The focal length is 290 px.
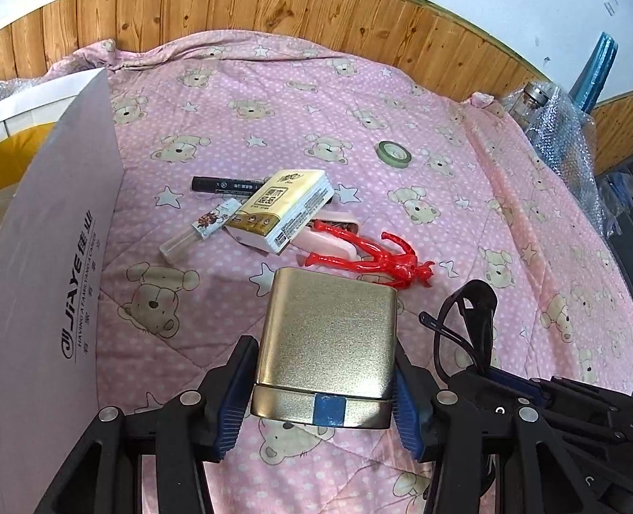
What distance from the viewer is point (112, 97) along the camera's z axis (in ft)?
1.000

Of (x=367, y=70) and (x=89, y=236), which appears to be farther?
(x=367, y=70)

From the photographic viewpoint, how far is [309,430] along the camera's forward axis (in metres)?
0.160

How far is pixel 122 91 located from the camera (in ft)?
1.043

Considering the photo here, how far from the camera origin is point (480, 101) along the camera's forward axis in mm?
609

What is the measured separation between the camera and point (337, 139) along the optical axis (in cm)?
35.4

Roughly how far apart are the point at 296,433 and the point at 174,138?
1.059 feet

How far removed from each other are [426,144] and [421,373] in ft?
1.374

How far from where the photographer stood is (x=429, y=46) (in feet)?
1.624

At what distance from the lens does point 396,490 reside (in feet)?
0.472

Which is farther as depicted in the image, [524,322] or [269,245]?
[524,322]

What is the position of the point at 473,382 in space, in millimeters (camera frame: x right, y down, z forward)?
(89, 70, 135)

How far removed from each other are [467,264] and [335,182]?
0.541 feet

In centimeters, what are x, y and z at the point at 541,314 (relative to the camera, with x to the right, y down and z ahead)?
(27.2, 6.7, 26.7)

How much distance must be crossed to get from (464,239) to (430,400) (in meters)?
0.273

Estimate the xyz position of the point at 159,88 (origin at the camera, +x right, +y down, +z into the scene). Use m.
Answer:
(-0.233, -0.254, 0.330)

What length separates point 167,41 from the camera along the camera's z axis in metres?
0.380

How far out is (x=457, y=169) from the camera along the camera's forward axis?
39.6 centimetres

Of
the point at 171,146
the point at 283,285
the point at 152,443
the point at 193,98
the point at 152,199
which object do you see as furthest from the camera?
the point at 193,98

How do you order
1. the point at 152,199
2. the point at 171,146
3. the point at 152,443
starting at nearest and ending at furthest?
the point at 152,443 < the point at 152,199 < the point at 171,146

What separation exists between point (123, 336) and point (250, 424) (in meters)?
0.106

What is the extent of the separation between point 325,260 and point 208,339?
106mm

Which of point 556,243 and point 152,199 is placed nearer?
point 152,199
